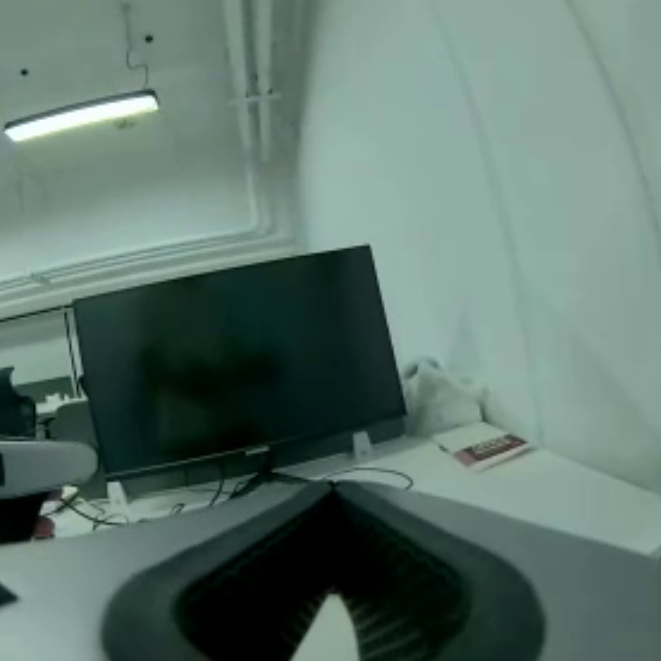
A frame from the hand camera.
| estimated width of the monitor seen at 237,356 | 33.7 cm |
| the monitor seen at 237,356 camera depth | 64.3 cm |
